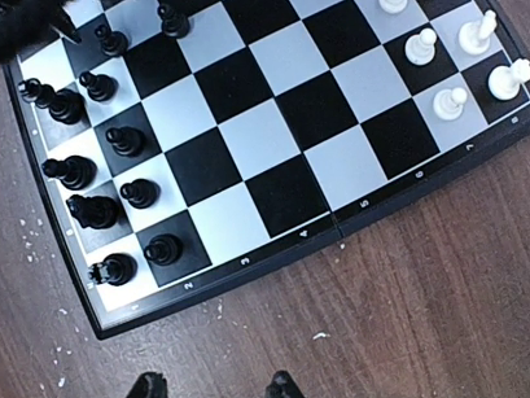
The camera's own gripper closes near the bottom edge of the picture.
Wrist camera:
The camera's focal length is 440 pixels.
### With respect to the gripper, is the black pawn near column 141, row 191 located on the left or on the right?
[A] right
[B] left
B

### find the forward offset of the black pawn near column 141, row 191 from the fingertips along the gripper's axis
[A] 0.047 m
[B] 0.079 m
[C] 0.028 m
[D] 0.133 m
D

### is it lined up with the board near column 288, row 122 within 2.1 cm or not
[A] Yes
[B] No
B

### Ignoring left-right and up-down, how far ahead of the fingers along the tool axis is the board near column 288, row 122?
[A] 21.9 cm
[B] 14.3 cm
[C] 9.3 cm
B

